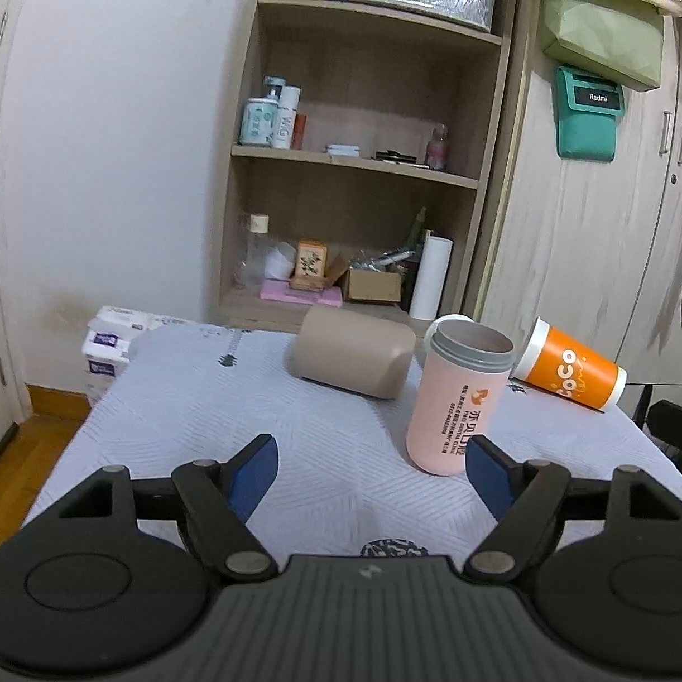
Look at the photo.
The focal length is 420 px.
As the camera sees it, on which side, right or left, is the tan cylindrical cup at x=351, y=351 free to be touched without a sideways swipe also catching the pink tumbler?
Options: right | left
left
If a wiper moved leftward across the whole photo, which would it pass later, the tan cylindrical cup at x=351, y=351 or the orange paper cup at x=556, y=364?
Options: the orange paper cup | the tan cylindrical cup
the tan cylindrical cup
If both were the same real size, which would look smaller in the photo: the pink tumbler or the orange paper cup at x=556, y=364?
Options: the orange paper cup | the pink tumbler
the orange paper cup
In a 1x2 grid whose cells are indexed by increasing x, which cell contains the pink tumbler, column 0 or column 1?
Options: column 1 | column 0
column 1
